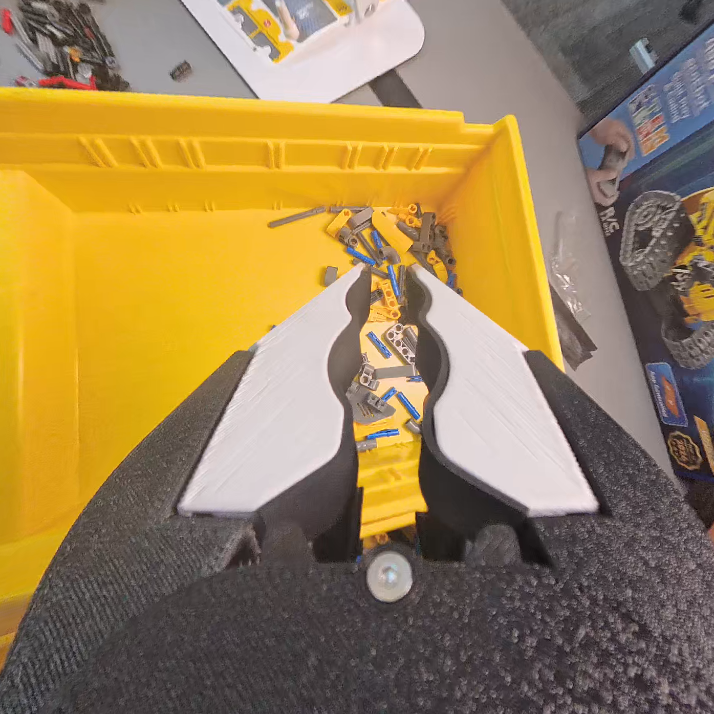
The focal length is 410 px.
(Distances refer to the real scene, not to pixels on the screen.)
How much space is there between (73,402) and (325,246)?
18.6 centimetres

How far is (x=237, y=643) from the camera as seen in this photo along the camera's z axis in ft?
0.168

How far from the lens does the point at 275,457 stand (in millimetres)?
75

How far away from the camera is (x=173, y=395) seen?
28.3 centimetres

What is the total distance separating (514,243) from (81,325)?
277 millimetres

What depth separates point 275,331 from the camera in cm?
10.4

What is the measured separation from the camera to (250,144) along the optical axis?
229mm

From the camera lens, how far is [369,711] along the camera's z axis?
0.046m

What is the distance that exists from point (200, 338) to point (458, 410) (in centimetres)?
24.3

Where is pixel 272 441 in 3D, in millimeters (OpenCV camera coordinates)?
(-14, 14, 77)

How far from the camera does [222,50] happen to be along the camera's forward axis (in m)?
0.301

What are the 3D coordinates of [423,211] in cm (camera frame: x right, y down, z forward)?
(5.5, -12.2, 32.0)

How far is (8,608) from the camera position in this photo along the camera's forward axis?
180 millimetres

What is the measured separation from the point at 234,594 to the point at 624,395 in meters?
0.384

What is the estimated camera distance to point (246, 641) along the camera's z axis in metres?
0.051

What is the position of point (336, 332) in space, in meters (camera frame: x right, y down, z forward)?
(-0.005, -0.007, 0.101)

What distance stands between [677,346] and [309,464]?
1.166ft
